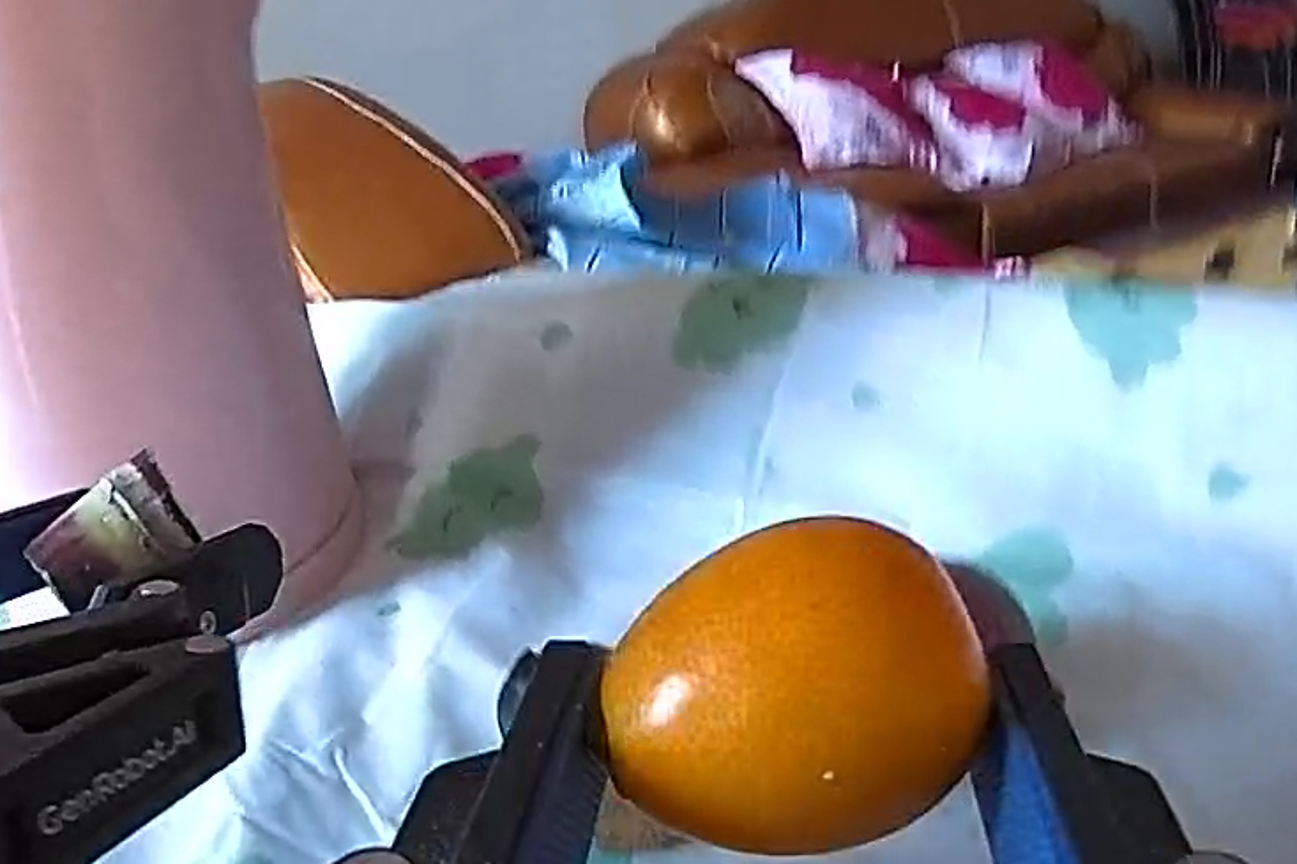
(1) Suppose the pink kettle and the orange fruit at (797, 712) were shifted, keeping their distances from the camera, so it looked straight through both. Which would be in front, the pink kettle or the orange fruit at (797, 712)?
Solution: the orange fruit
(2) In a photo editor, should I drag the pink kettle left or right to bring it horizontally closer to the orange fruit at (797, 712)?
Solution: right
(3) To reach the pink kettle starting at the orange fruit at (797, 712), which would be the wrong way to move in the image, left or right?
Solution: right
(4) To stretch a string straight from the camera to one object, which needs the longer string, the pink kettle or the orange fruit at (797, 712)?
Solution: the pink kettle
